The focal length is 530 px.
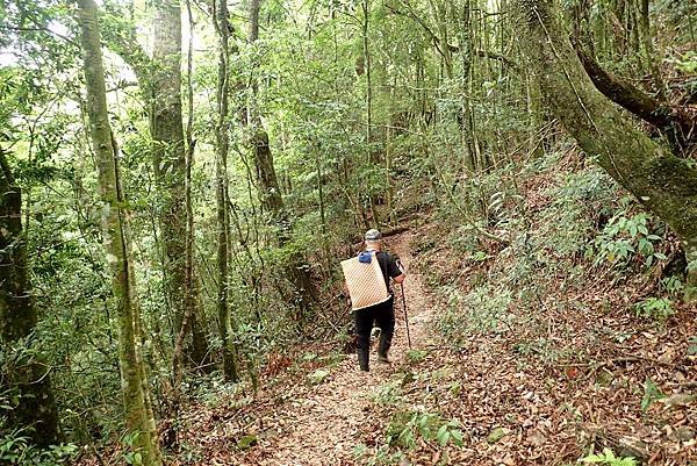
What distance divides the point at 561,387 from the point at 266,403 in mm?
4269

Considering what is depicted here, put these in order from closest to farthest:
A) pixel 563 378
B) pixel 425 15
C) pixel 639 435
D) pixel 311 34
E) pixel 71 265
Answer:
pixel 639 435 < pixel 563 378 < pixel 71 265 < pixel 311 34 < pixel 425 15

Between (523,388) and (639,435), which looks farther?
(523,388)

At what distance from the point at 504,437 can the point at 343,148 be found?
926cm

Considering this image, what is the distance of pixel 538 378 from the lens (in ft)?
18.5

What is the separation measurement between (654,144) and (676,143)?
54.7 inches

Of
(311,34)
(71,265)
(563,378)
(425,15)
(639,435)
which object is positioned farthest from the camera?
(425,15)

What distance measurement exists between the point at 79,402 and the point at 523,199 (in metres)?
7.98

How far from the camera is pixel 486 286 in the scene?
8477 millimetres

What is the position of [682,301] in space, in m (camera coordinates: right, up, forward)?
(3.42, -0.70, 5.41)

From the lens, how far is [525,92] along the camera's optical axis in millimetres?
11688

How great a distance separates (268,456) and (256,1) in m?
9.98

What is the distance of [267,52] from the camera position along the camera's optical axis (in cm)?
897

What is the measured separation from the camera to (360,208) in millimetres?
14172

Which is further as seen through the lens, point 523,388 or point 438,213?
point 438,213

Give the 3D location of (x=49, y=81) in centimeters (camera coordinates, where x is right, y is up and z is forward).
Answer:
(-351, 177, 619)

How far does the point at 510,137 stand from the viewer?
1166cm

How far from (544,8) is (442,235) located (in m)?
10.5

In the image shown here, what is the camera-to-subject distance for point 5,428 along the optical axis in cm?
620

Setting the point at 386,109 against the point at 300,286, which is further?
the point at 386,109

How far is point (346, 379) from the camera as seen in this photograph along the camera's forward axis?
819 centimetres

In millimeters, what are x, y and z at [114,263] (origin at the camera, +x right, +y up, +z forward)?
(-1954, -252, 4402)

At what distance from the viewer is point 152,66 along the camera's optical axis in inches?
296
